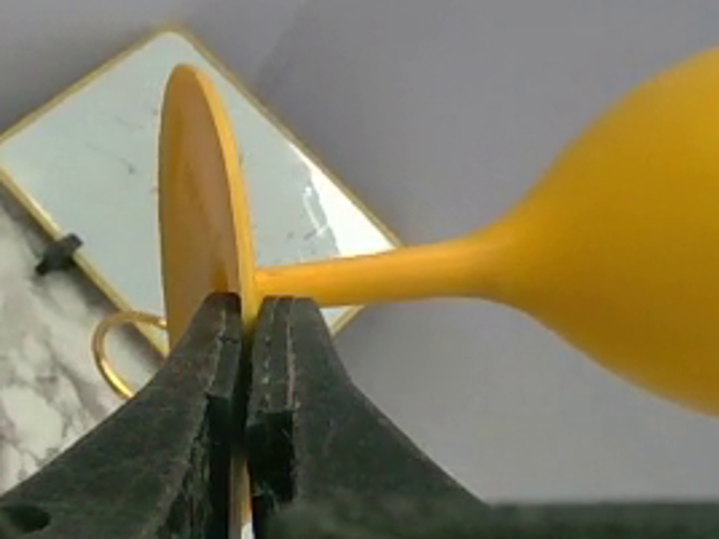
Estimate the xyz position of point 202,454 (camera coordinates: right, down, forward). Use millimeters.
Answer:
(-14, 16, 91)

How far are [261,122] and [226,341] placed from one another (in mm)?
787

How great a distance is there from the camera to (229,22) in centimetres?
94.7

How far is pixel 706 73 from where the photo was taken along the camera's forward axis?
0.595 ft

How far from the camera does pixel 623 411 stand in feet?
2.42

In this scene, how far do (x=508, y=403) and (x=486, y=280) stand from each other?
0.64 m

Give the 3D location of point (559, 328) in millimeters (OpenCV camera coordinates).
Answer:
(34, 10, 185)

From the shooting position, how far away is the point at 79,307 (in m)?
0.81

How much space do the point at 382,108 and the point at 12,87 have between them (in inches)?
12.53

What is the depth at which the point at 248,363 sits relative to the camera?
11.9cm

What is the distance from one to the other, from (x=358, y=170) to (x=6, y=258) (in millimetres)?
307

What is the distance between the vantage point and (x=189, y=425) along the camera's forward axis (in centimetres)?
9.6

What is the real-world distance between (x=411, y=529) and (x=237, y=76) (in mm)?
1000

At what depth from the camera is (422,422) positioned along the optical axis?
864mm

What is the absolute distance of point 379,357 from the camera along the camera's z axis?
0.90 m

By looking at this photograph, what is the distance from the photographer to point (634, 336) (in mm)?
179

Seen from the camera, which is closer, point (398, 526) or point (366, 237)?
point (398, 526)

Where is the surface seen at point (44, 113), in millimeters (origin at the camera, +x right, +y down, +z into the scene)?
(-258, -127, 845)
